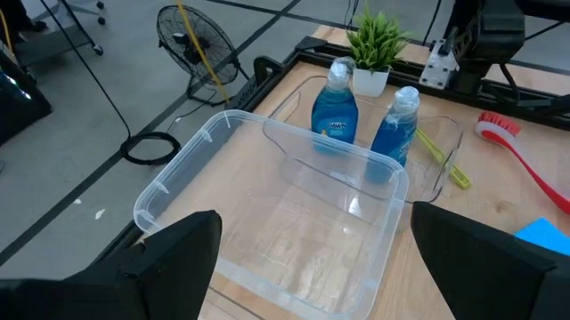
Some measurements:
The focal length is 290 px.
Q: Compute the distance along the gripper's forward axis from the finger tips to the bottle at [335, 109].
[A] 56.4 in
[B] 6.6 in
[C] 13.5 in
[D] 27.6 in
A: C
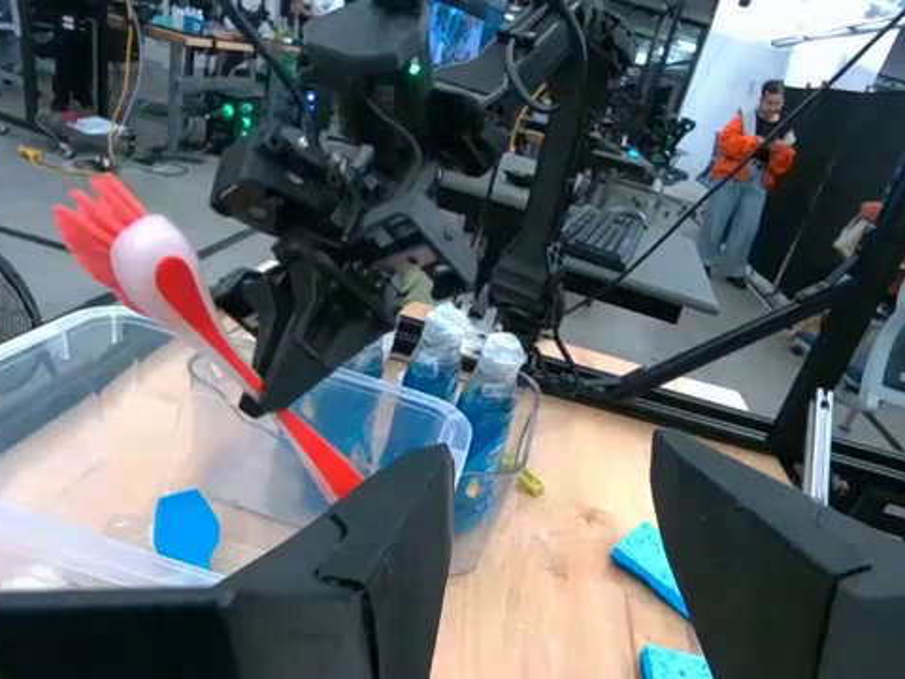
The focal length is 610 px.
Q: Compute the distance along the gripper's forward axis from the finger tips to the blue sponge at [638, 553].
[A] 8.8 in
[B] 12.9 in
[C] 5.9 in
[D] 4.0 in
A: B
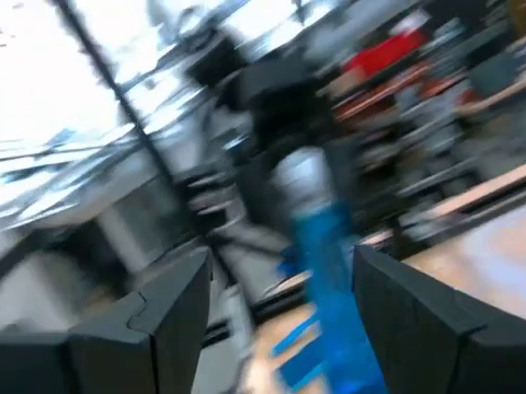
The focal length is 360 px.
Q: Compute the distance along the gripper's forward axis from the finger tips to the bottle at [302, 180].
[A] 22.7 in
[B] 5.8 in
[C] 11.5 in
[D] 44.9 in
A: B
